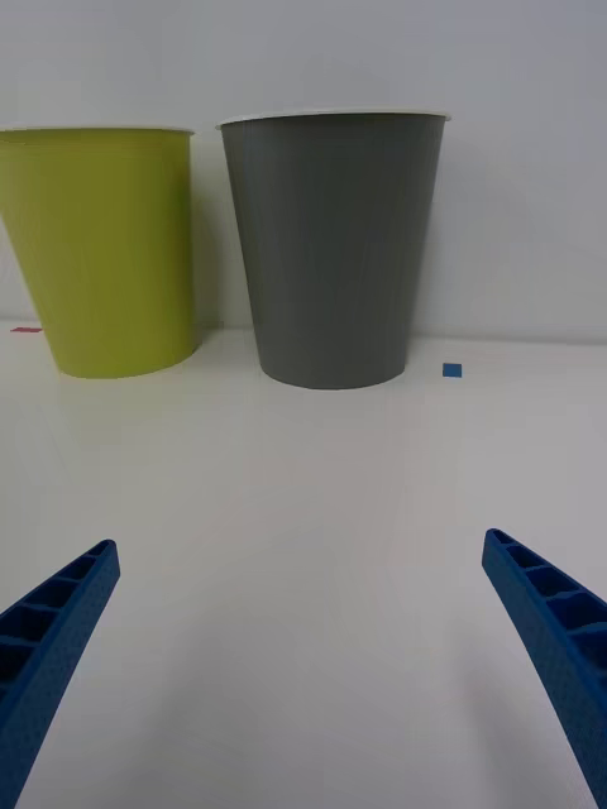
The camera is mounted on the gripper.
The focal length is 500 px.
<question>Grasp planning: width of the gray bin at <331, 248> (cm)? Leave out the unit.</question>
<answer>16.3</answer>
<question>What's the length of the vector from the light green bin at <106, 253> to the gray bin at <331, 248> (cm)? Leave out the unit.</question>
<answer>21.0</answer>
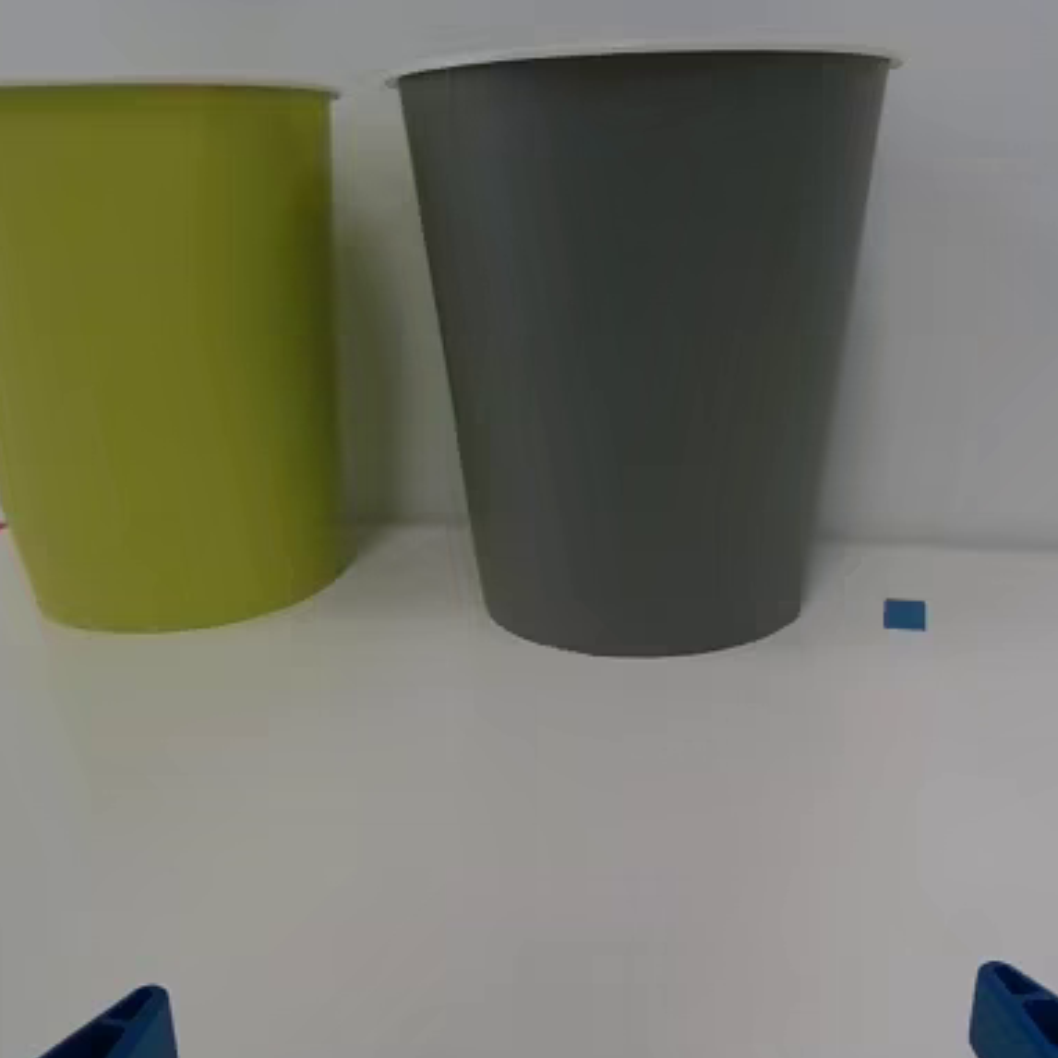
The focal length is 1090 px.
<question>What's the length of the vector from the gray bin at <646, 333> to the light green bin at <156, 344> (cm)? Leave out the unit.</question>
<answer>20.8</answer>
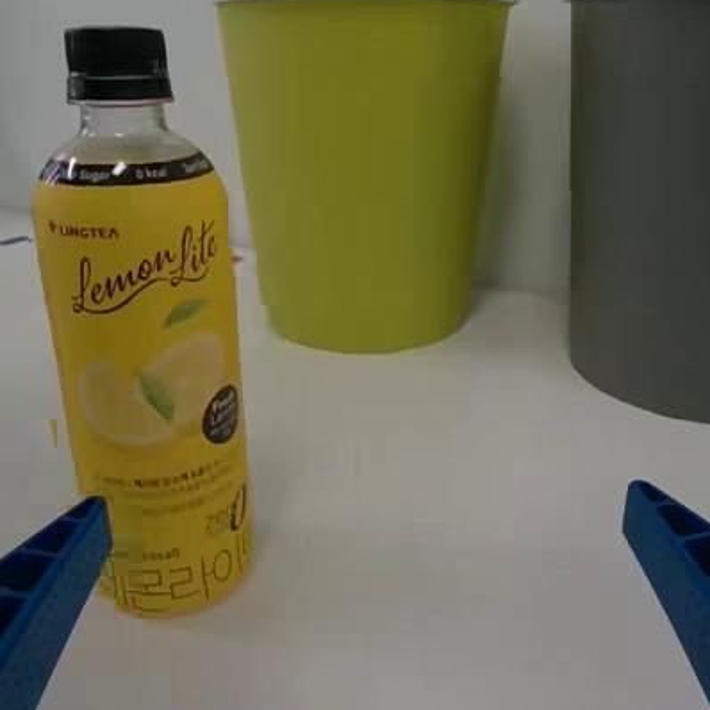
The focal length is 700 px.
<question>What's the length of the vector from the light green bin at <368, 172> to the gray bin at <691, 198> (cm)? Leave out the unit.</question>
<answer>18.4</answer>
